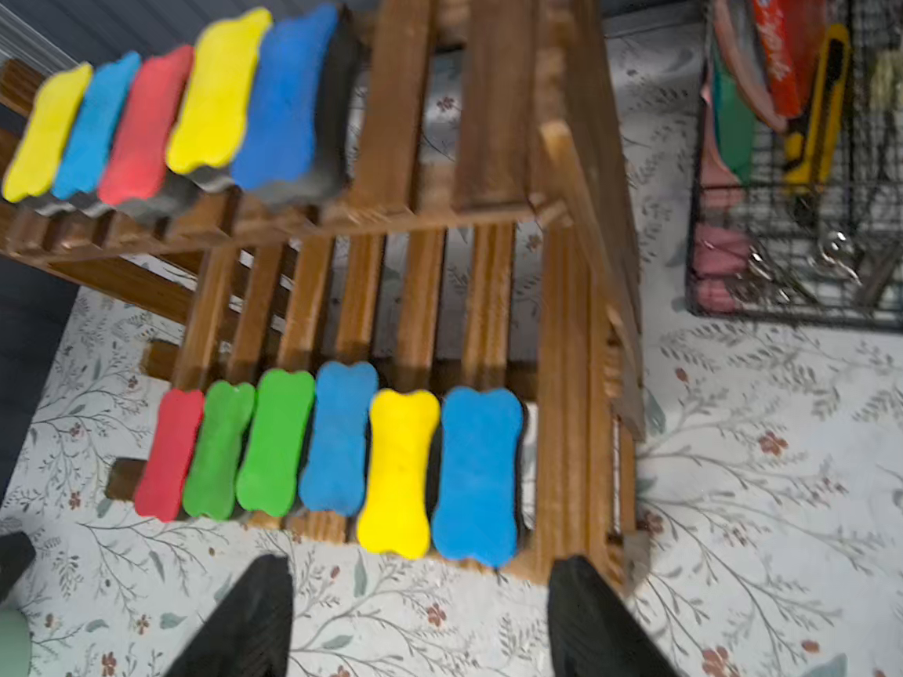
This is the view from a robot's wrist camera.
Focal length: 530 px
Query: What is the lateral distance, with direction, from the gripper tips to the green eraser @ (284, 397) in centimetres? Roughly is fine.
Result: Left by 8 centimetres.
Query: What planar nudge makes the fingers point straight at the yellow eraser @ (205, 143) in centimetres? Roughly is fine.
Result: Left by 8 centimetres / up by 4 centimetres.
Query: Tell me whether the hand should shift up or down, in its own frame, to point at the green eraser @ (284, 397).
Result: Down.
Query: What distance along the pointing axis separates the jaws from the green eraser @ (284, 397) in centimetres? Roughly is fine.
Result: 18 centimetres.
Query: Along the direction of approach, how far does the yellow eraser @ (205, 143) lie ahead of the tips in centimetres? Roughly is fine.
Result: 14 centimetres.
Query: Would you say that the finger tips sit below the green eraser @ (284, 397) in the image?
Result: Yes.
